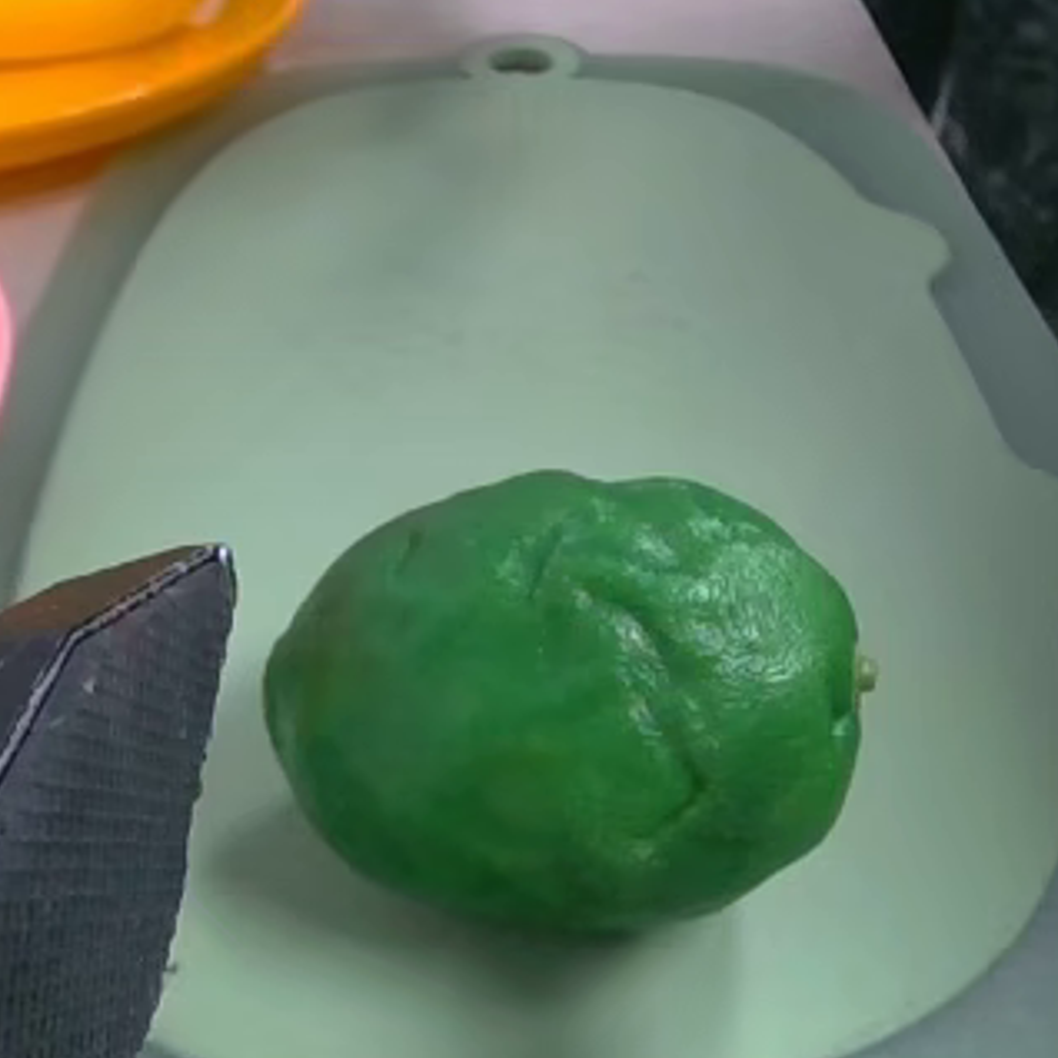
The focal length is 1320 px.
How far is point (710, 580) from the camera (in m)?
0.140
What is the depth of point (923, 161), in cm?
33.8
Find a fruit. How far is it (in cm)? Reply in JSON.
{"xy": [567, 697], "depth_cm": 13.4}
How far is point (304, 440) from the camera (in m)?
0.241
